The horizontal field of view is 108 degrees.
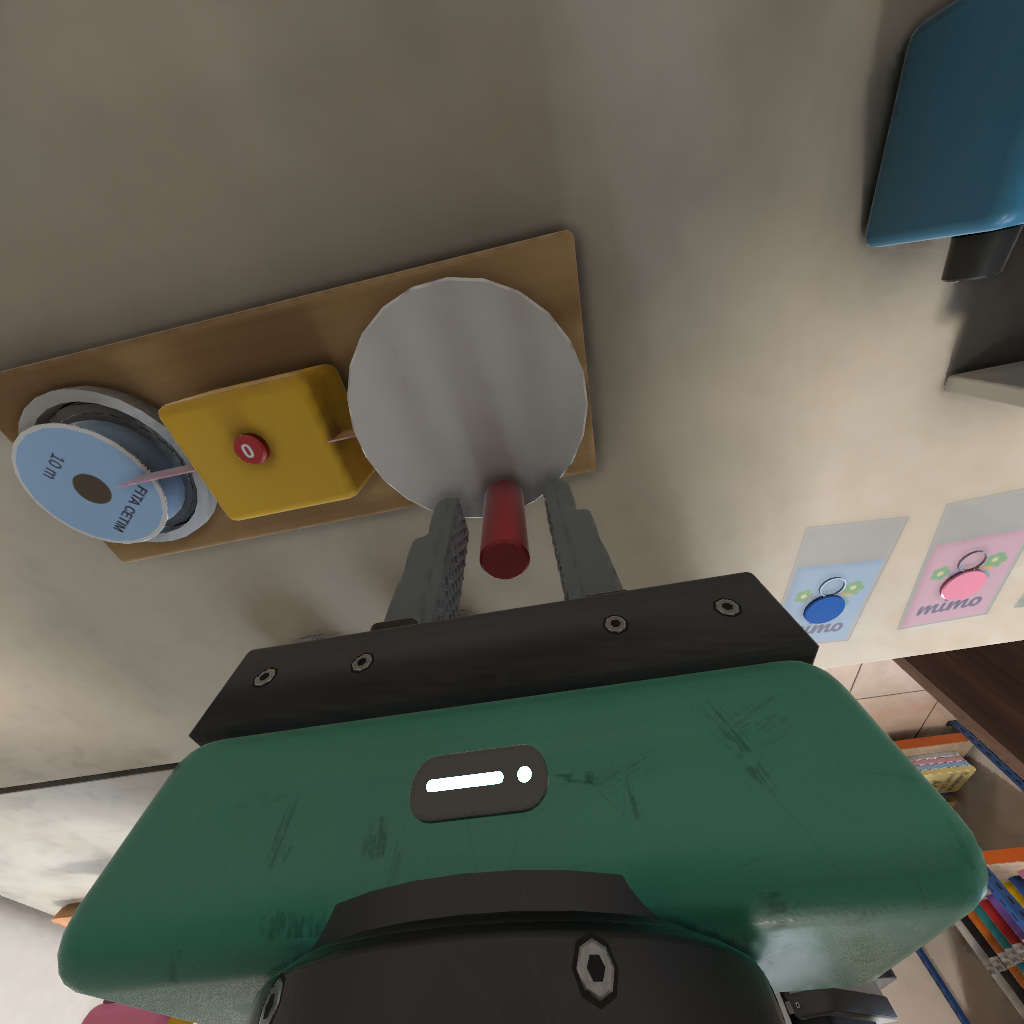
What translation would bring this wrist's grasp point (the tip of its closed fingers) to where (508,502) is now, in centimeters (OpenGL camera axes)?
(0.2, 0.2, 1.6)

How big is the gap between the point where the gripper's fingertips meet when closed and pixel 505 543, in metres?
0.041

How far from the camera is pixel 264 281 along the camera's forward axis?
0.185 meters

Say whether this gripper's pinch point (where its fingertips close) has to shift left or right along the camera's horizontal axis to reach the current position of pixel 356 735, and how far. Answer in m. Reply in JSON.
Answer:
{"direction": "left", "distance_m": 0.022}

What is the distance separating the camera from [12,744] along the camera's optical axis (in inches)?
14.91

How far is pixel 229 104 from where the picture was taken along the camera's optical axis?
0.506 feet

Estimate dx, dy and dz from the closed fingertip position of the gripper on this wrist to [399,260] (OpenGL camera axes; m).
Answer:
(-0.053, 0.123, -0.018)

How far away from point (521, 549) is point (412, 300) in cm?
9.8

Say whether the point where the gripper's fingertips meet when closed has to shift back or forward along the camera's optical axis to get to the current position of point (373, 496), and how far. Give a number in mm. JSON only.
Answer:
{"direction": "forward", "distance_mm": 60}

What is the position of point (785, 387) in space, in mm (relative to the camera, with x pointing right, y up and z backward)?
(162, 74, -218)

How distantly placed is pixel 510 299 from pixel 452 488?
81 mm

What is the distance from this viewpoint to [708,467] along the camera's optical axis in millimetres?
242

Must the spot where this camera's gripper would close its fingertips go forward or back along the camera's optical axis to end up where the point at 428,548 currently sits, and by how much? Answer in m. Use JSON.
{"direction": "back", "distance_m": 0.037}

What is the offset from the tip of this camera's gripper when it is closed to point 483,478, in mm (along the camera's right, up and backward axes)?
(-10, 13, -3)

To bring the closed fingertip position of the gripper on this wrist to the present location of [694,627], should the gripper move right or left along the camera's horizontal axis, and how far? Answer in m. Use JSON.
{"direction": "right", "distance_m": 0.036}

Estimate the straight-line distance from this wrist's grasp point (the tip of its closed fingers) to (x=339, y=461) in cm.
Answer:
8.1

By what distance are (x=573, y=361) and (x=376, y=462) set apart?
0.094 m

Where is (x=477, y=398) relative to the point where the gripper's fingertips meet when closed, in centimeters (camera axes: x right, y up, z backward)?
(-1.1, 4.5, 1.5)

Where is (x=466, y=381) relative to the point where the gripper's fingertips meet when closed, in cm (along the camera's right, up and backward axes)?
(-1.5, 5.0, 1.8)

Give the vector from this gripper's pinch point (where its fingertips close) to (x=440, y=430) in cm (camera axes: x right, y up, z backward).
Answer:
(-2.7, 3.3, 0.8)
